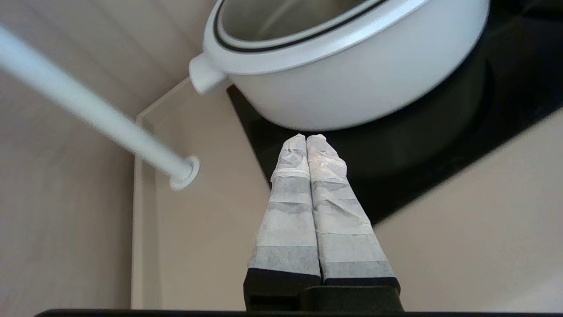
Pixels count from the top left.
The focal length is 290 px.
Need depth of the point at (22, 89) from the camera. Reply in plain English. The distance between the lens and the point at (22, 89) is 39.1 centimeters.
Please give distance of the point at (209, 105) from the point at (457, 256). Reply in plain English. The 3D distance between the point at (209, 105) and the point at (457, 256) comes to 41.3 centimeters.
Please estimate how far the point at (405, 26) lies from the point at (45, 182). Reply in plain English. The actual distance between the point at (405, 26) and the point at (45, 182) is close to 42.5 centimeters.
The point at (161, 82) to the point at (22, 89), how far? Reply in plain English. The vector from the point at (161, 82) to the point at (22, 89) has a length of 22.8 centimeters.
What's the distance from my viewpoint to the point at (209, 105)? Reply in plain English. The picture puts the point at (209, 105) at a depth of 49.1 centimeters.
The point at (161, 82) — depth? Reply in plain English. The picture puts the point at (161, 82) at a depth of 57.8 centimeters.
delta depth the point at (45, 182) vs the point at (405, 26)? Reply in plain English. The point at (45, 182) is farther from the camera than the point at (405, 26) by 11.3 centimeters.
